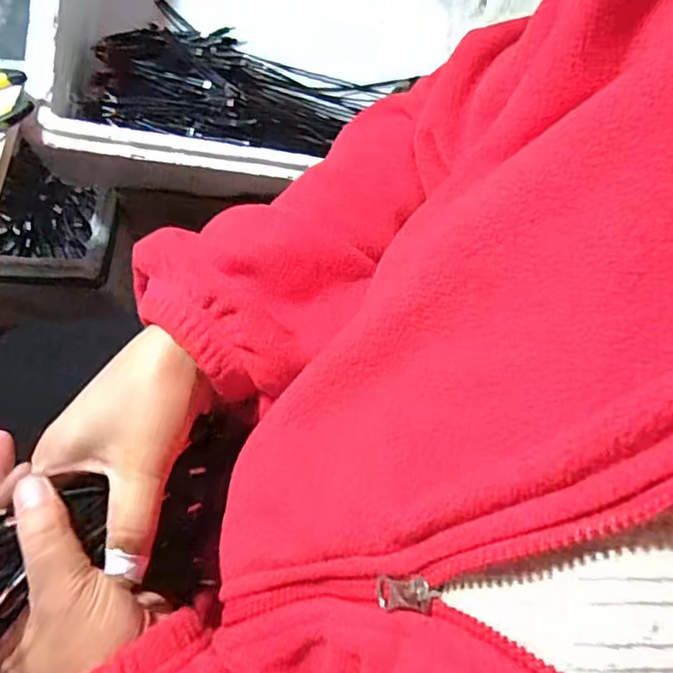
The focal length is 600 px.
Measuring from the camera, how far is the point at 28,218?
839 millimetres

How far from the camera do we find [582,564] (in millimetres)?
187

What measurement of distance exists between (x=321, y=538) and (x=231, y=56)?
1.781ft

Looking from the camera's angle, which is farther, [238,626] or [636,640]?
[238,626]

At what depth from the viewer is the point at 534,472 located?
7.27 inches

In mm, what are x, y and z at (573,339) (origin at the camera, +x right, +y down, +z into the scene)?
(72, -1, 192)

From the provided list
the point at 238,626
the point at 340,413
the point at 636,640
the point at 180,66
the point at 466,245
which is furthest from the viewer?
the point at 180,66

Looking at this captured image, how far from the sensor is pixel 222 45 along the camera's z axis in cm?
62.9

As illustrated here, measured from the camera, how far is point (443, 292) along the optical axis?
226 millimetres

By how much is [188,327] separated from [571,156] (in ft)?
0.60

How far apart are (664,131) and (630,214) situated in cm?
2.7

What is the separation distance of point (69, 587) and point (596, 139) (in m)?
0.28

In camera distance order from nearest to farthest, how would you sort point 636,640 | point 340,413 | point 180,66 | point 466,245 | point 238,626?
point 636,640 < point 466,245 < point 340,413 < point 238,626 < point 180,66

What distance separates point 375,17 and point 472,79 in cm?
51.2

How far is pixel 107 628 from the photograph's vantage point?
0.28 meters

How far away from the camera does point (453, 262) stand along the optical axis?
0.22 meters

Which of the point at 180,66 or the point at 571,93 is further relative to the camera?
the point at 180,66

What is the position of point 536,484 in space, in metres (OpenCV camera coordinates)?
(0.057, 0.040, 0.186)

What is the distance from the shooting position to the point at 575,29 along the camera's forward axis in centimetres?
21.1

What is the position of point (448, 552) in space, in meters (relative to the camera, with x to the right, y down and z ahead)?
(0.035, 0.067, 0.210)

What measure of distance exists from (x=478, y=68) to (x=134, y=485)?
0.909 ft

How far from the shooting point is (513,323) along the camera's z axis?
0.689 ft
